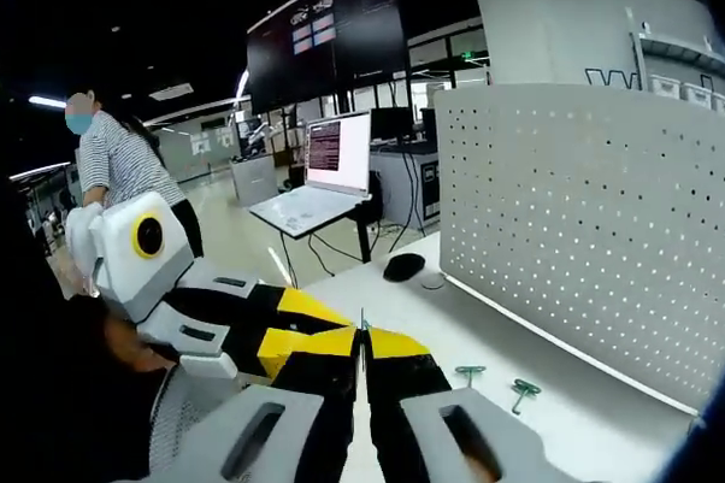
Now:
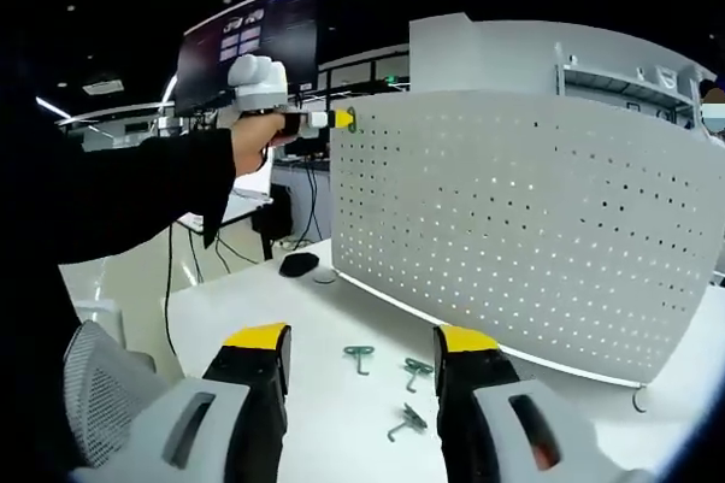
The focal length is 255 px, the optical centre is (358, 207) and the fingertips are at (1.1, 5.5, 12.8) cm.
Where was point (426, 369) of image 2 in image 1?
[534, 390]
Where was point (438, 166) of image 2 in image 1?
[536, 166]
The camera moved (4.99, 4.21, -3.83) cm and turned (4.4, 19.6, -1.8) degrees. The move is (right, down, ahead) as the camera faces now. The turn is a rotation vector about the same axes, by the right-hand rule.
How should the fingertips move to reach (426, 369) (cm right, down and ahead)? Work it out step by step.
Same point in image 1: (534, 390)
Lens distortion: too large to triangulate
Depth by eye ≈ 28.8 cm
Right of the camera ≈ 9.3 cm
Down from the camera ≈ 22.0 cm
From the fingertips = (right, down, depth) − fingertips = (9.3, 22.0, 28.8) − (1.1, 5.5, 12.8) = (8.2, 16.5, 16.0) cm
Between the fingers? no
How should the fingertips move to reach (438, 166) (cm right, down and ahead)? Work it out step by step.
Same point in image 1: (536, 166)
Lens distortion: too large to triangulate
Depth by eye ≈ 34.6 cm
Right of the camera ≈ 11.4 cm
Down from the camera ≈ -5.8 cm
From the fingertips = (right, down, depth) − fingertips = (11.4, -5.8, 34.6) − (1.1, 5.5, 12.8) = (10.3, -11.3, 21.8) cm
Between the fingers? no
